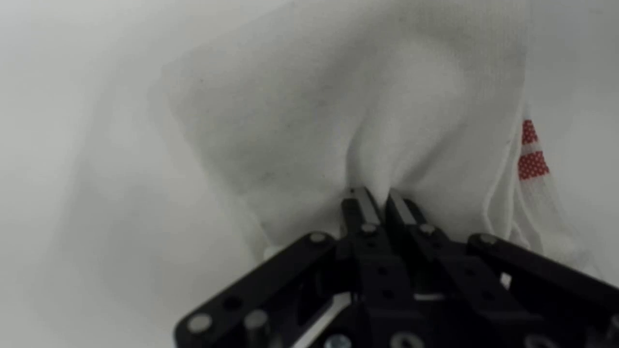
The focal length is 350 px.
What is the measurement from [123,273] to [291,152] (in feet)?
0.40

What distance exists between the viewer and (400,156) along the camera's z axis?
0.513ft

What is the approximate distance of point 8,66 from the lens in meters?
0.20

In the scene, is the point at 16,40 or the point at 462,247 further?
the point at 16,40

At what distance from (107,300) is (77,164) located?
0.262ft

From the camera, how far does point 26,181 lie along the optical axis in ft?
0.66

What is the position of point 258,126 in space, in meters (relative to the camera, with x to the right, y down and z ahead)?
(-0.024, -0.022, 0.162)

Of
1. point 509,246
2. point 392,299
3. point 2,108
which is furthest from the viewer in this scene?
point 2,108

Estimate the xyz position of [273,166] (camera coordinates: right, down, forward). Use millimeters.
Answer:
(-18, -4, 168)

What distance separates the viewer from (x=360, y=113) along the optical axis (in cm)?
16.0

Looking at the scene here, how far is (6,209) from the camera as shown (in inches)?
8.13

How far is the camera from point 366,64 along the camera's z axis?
154 mm

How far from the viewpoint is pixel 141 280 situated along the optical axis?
7.82 inches

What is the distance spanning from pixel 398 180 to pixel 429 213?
0.065 feet

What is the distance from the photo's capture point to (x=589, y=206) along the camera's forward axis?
16.3cm

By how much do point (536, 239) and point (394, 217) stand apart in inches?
2.83

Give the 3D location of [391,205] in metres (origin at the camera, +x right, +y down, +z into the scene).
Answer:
(0.035, 0.013, 0.153)

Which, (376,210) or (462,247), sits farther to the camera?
(376,210)

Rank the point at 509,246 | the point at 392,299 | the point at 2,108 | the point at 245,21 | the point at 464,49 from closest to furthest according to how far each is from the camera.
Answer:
the point at 392,299 < the point at 509,246 < the point at 464,49 < the point at 245,21 < the point at 2,108

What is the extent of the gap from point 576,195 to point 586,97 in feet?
0.14

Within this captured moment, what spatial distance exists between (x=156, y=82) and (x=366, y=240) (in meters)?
0.14

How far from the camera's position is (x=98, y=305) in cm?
20.6

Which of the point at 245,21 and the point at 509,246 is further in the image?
the point at 245,21
